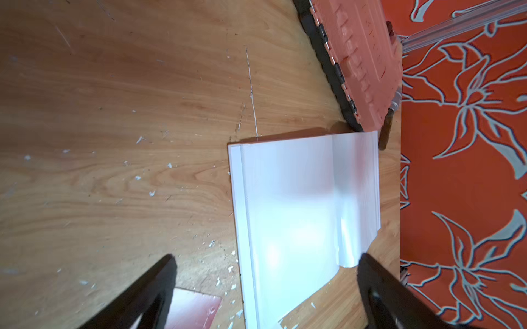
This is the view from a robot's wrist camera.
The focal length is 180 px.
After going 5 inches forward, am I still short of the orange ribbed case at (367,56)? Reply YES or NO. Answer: YES.
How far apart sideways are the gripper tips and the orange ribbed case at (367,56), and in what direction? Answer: 167 millimeters to the right.
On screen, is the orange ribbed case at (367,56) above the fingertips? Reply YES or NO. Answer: YES.
